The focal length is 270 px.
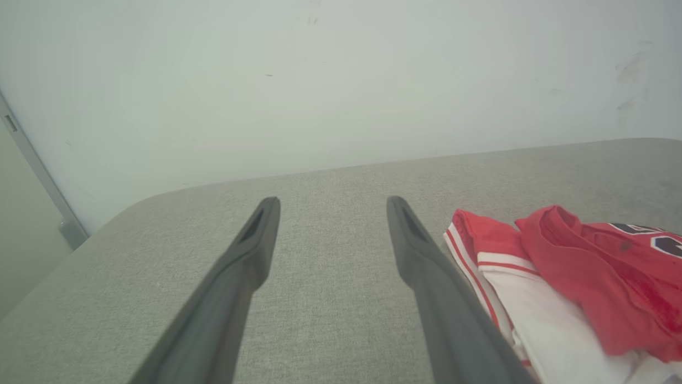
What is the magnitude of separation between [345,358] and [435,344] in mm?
167

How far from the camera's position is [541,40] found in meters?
0.556

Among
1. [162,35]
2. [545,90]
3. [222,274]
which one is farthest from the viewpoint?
[545,90]

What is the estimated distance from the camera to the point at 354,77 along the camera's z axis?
583mm

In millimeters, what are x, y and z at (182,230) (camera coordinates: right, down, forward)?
(-218, 54, 372)

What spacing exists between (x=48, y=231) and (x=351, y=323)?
89.7cm

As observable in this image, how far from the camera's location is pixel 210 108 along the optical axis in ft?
1.996

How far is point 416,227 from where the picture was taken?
0.088 meters

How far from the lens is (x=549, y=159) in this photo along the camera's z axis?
434mm

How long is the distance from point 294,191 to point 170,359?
15.18 inches

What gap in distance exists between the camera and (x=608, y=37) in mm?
553

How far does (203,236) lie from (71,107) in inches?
22.35

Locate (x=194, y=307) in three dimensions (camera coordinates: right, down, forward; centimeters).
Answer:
(-3.4, 2.7, 6.3)

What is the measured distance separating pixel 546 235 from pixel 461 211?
0.076m

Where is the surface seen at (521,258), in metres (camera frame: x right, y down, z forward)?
(0.152, 0.056, 0.223)

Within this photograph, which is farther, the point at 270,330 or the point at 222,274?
the point at 270,330

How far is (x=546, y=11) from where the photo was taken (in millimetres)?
529

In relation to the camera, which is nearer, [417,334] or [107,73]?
[417,334]

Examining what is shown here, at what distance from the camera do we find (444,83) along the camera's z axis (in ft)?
1.957

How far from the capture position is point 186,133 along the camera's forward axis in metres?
0.635

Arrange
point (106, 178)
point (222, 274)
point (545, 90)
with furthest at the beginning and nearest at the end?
point (106, 178)
point (545, 90)
point (222, 274)

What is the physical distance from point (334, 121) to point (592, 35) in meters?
0.604

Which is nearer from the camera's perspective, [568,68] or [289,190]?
[289,190]
